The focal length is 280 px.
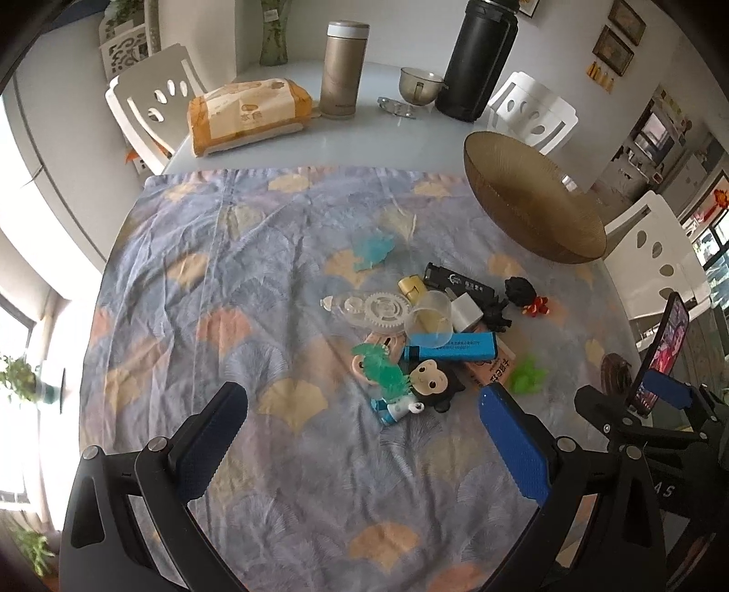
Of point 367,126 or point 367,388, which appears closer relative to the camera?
point 367,388

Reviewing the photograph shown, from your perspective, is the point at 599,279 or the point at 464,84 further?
the point at 464,84

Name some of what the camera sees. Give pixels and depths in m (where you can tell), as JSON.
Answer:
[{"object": "small glass bowl", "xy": [418, 84]}, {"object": "tissue pack", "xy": [245, 114], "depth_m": 0.317}, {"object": "beige thermos", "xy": [342, 68], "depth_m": 0.343}, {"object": "black lighter", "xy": [460, 282], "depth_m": 0.278}, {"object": "black flask", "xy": [478, 60]}, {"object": "amber glass bowl", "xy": [533, 214]}]

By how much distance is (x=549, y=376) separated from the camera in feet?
0.839

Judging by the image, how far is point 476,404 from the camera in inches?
9.15

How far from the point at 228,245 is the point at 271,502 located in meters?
0.247

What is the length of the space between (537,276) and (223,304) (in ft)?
1.228

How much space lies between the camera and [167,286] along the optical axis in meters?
0.236

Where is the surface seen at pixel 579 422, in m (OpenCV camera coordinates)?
(0.257, 0.139, 0.233)

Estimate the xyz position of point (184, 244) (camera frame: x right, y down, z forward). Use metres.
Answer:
(-0.195, -0.066, 0.259)

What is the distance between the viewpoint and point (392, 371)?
0.628 feet

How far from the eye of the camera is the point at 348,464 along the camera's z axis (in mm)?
194

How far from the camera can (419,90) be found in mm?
473

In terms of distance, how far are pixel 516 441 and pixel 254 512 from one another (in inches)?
7.73

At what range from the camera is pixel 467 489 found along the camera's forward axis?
0.193 meters

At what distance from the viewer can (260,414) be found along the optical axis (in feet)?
0.656

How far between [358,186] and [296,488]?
33.8cm
